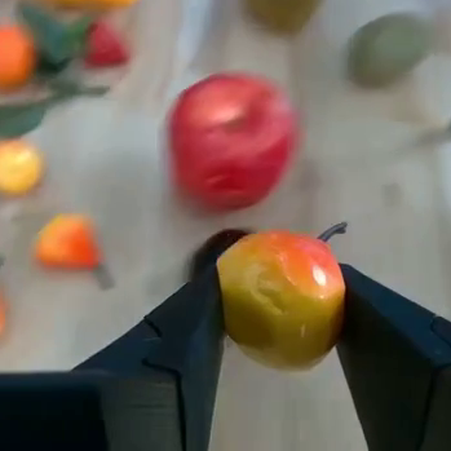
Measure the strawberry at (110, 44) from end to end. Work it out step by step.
Real size ≈ 2.7 cm
Opposite edges: (87, 44), (125, 44)
Size in pixels = 125 - 87 = 38 px
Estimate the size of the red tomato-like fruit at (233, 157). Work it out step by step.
Real size ≈ 7.6 cm
Opposite edges: (233, 74), (233, 208)
Size in pixels = 208 - 74 = 134 px
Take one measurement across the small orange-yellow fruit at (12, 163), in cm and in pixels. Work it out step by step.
Real size ≈ 3.1 cm
Opposite edges: (12, 140), (12, 194)
Size in pixels = 194 - 140 = 54 px
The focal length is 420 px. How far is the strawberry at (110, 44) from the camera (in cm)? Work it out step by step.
Depth = focal length * real size / size in pixels = 420 * 2.7 / 38 = 29.8 cm
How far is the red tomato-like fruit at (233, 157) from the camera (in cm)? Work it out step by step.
Depth = focal length * real size / size in pixels = 420 * 7.6 / 134 = 23.8 cm
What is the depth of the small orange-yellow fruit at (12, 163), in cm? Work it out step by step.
Depth = focal length * real size / size in pixels = 420 * 3.1 / 54 = 24.1 cm
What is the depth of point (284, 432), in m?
0.223
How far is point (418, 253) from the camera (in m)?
0.290
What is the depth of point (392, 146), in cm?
33.1
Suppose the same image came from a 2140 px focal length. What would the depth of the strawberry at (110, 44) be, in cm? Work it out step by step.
Depth = focal length * real size / size in pixels = 2140 * 2.7 / 38 = 152.1 cm
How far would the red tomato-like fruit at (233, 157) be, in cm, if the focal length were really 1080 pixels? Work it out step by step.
Depth = focal length * real size / size in pixels = 1080 * 7.6 / 134 = 61.3 cm
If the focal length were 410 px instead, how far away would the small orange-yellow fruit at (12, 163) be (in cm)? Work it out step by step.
Depth = focal length * real size / size in pixels = 410 * 3.1 / 54 = 23.5 cm
